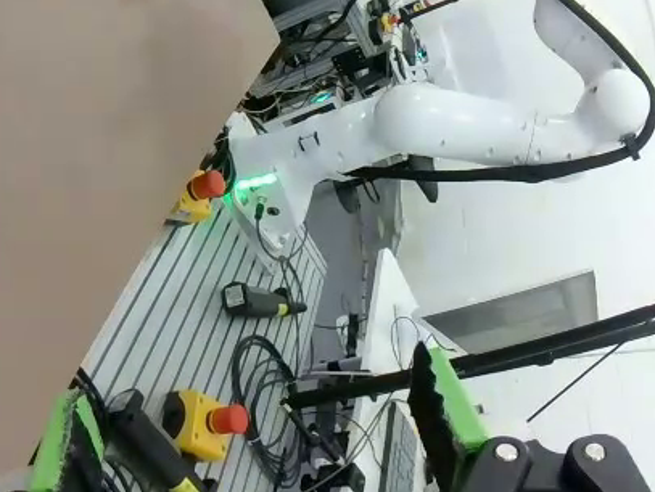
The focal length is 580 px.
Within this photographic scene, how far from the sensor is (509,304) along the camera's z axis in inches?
43.04

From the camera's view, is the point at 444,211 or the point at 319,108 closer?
the point at 319,108

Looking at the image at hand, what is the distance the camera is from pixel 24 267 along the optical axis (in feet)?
1.375

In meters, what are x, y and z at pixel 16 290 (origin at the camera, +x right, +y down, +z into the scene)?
(-0.240, 0.036, 0.407)

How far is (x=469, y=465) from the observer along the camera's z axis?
0.100 meters

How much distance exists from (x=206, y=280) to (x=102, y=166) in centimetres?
37.5

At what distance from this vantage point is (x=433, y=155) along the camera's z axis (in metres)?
0.907

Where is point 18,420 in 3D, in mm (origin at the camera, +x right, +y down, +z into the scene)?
(-227, 133, 378)

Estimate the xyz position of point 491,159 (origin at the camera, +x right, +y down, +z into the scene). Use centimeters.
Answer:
(26.2, -13.5, 89.6)

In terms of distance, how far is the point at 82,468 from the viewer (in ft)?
0.372

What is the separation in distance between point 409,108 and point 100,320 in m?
0.577

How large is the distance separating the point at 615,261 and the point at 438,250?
1297mm

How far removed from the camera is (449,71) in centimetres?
406.5

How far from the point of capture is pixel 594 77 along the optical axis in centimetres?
83.5

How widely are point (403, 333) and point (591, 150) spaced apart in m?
0.634

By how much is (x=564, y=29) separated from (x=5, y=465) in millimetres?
929

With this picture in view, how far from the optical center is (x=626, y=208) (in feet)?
11.260

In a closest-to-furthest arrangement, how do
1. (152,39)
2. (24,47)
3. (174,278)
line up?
(24,47), (152,39), (174,278)

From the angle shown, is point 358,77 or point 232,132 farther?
point 358,77

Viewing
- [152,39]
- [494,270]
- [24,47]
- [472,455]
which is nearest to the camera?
[472,455]

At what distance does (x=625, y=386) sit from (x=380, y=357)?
6.246 feet

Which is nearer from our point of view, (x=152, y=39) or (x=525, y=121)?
(x=152, y=39)

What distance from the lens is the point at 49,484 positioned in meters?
0.098
